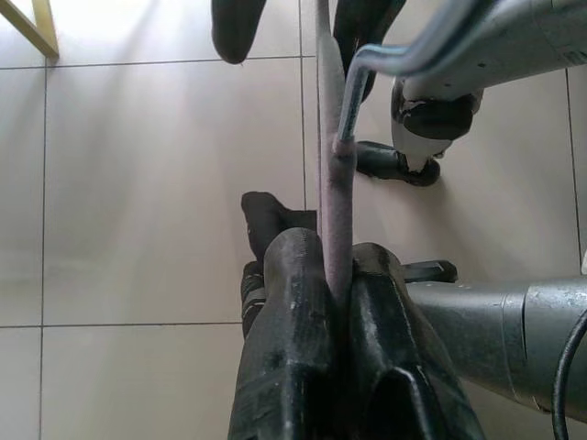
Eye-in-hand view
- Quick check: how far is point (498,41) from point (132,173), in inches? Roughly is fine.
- 26 in
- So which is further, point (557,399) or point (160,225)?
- point (160,225)
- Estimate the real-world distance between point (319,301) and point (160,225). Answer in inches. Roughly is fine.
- 29 in
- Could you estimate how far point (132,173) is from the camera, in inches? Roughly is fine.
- 30 in
